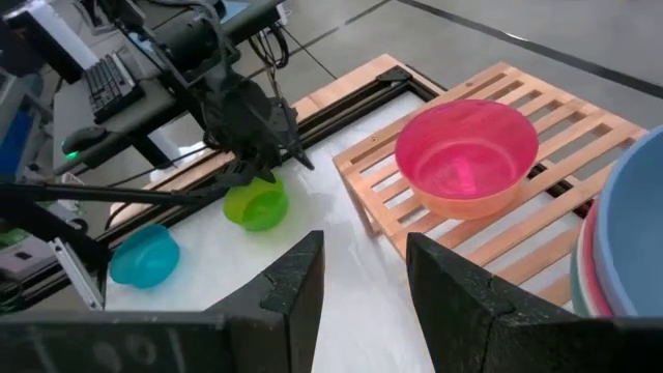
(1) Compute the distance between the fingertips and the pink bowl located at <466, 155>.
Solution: 25.2 centimeters.
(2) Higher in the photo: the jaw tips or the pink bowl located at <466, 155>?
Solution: The pink bowl located at <466, 155>.
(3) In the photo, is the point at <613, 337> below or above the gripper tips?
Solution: Below.
